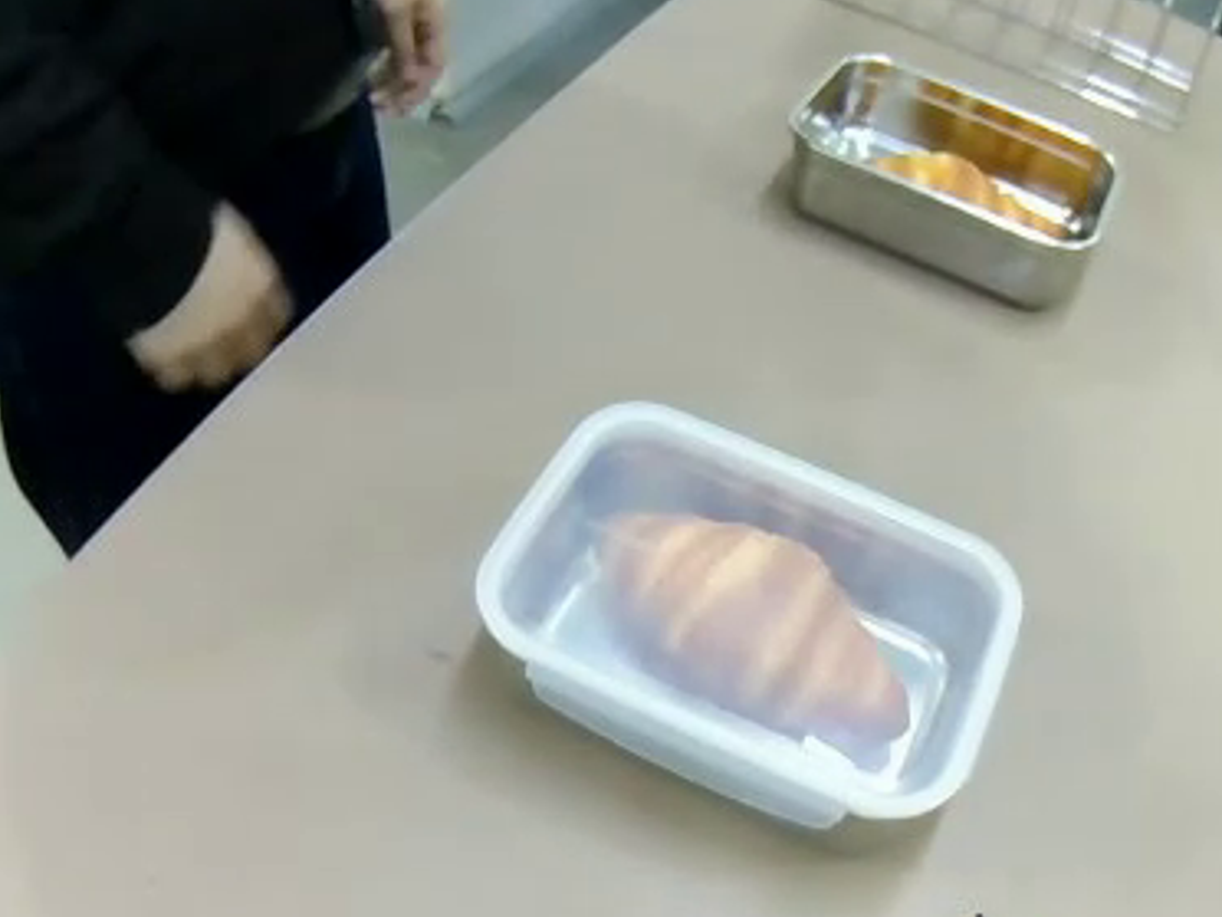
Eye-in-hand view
Next: overall length of the container seen at x=931, y=589. Answer in a sentence. -> It's 7.7 in long.
Does the container seen at x=931, y=589 measure wider than 3.4 in across? -> yep
The croissant seen at x=734, y=612 — depth? Tell me briefly. -> 18.1 in from the camera.
Measure how far the croissant seen at x=734, y=612 and the container seen at x=931, y=589 are from each other. Tell me briefly. -> approx 3.3 in
